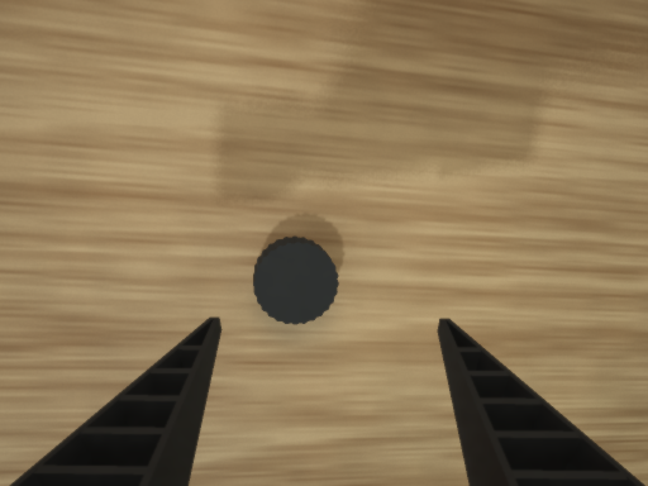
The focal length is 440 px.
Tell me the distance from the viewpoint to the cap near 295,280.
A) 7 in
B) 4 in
A) 7 in
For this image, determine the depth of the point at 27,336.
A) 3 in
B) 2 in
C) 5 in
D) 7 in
D) 7 in
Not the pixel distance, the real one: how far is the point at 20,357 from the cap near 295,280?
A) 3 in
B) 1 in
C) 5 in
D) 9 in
C) 5 in
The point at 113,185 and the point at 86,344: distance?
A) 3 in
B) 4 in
A) 3 in
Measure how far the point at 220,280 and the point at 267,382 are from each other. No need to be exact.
2 in
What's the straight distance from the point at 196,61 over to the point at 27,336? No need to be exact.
5 in
